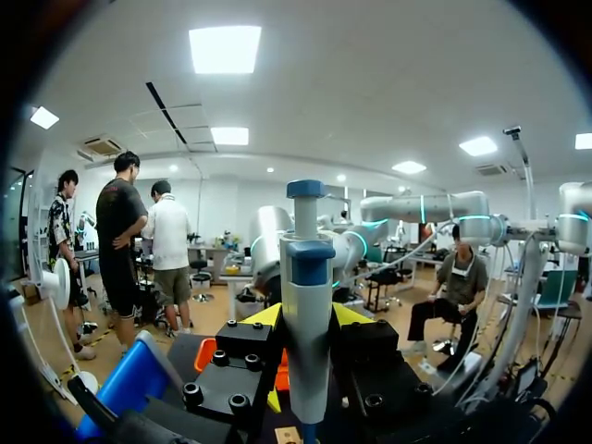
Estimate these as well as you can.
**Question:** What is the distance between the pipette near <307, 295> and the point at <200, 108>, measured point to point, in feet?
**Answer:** Estimated: 8.8 feet.

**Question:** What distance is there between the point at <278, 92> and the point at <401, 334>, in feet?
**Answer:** roughly 10.0 feet

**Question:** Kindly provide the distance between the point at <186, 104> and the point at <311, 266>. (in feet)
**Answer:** About 8.6 feet.

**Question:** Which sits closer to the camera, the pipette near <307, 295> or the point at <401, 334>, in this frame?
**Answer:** The pipette near <307, 295> is closest.

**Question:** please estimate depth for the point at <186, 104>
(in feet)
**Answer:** That's 5.5 feet.

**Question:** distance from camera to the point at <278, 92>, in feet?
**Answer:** The camera is 5.7 feet from the point at <278, 92>.

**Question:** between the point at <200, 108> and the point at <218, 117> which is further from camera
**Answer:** The point at <218, 117> is further away.

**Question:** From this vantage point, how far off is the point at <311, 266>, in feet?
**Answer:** It's about 0.3 feet away.

